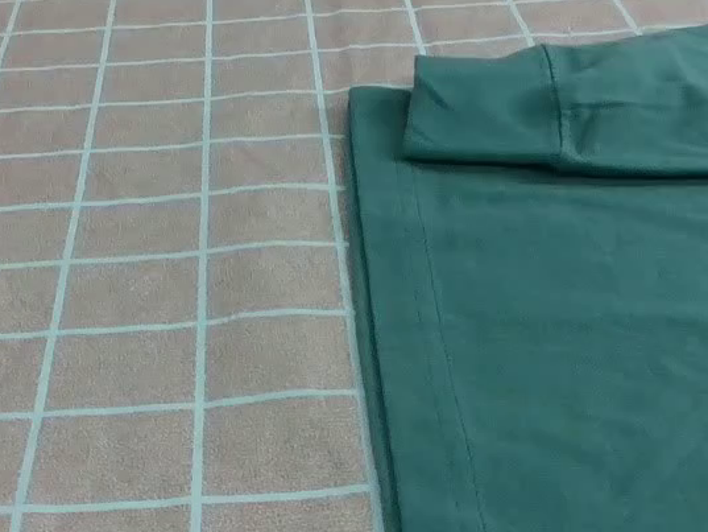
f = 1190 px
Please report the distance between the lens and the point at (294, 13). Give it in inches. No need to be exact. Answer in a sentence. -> Measured from the camera, the point at (294, 13) is 23 in away.
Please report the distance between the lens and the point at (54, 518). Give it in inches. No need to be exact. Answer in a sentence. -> Measured from the camera, the point at (54, 518) is 12 in away.
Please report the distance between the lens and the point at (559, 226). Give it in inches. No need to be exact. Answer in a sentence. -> Measured from the camera, the point at (559, 226) is 16 in away.
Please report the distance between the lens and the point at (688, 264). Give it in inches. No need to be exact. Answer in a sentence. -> Measured from the camera, the point at (688, 264) is 16 in away.
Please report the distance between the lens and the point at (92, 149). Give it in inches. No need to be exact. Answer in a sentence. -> Measured from the camera, the point at (92, 149) is 19 in away.
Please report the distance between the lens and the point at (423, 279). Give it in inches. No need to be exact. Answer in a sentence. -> Measured from the camera, the point at (423, 279) is 15 in away.
